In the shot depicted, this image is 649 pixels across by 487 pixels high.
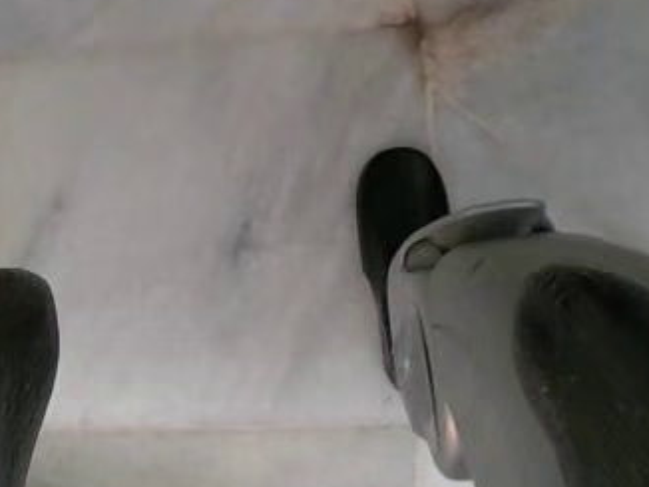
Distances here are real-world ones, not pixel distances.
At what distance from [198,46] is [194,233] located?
0.153 metres

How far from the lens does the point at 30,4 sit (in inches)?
25.35

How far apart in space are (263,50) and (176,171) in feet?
0.398

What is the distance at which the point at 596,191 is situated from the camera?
0.653m

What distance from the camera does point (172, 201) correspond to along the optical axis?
25.88 inches

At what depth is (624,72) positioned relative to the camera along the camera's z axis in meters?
0.646

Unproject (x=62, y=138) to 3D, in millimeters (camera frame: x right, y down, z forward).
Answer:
(-220, -89, 654)

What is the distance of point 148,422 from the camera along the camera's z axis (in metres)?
0.675

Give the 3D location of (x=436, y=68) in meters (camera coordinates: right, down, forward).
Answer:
(0.086, -0.138, 0.646)

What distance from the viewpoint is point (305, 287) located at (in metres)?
0.662

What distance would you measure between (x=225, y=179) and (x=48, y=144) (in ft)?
0.504

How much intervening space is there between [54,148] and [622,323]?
0.630 m

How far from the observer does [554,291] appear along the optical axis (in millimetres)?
102

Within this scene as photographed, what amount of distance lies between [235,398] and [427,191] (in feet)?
0.760

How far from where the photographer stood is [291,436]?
26.52 inches

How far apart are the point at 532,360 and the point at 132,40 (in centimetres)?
60.0

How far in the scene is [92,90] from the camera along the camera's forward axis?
650 mm

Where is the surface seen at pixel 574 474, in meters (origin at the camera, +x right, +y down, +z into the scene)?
(0.027, 0.026, 0.093)
